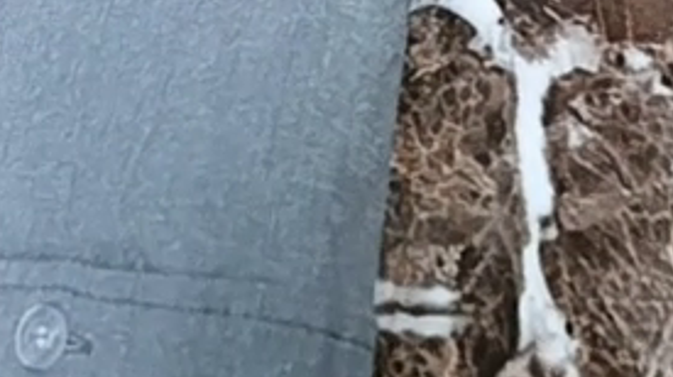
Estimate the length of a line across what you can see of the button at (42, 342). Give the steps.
Real size ≈ 1.3 cm
Edge pixels: (42, 304), (42, 368)
Apparent size = 368 - 304 = 64 px
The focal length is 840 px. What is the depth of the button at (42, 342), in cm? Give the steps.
Depth = focal length × real size / apparent size = 840 × 1.3 / 64 = 17.1 cm
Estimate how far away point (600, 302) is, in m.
0.133
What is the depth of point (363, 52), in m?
0.148
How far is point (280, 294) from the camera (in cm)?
14.8
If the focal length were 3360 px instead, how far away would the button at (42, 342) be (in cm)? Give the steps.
Depth = focal length × real size / apparent size = 3360 × 1.3 / 64 = 68.2 cm
